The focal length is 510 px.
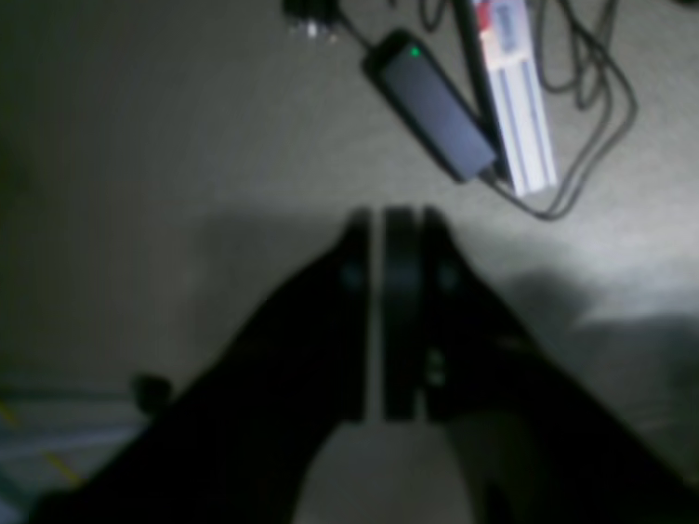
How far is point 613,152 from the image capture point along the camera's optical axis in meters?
0.300

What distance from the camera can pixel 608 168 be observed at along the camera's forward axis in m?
0.304

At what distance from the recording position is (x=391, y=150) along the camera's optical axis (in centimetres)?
31.6

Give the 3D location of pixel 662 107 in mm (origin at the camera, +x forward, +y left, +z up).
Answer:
(286, -185, 92)

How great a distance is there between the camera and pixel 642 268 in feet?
1.084

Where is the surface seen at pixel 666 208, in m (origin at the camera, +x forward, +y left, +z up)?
(0.312, -0.206, 0.035)

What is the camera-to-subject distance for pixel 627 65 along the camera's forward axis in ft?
0.914

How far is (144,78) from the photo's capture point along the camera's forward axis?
31.1 centimetres

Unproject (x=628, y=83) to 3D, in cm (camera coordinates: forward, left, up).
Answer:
(28.2, -16.2, 10.4)

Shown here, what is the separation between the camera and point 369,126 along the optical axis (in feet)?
1.022

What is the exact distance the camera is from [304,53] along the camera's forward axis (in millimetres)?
297

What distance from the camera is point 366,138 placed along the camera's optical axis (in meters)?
0.314
